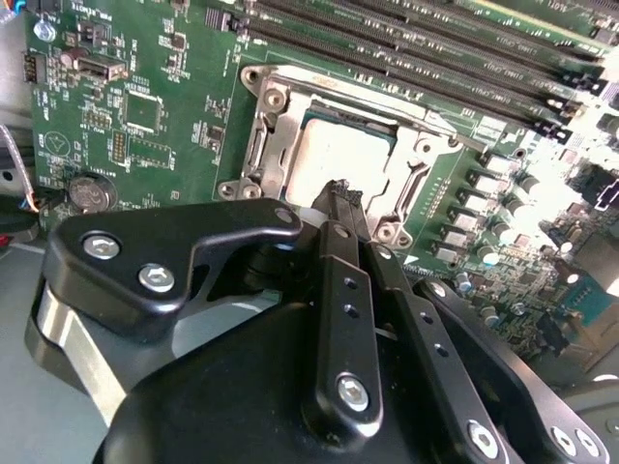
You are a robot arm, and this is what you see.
By my estimate, pixel (165, 61) is 0.161 metres from the camera.
Between pixel (467, 14) and pixel (592, 449), the greater distance from the camera belongs to pixel (467, 14).
Seen from the camera, pixel (437, 149) lies at a depth of 0.170 metres.
In this image, the depth of pixel (274, 244) is roughly 0.107 metres.
Pixel (437, 149) and pixel (592, 449) sit about 0.122 metres from each other.
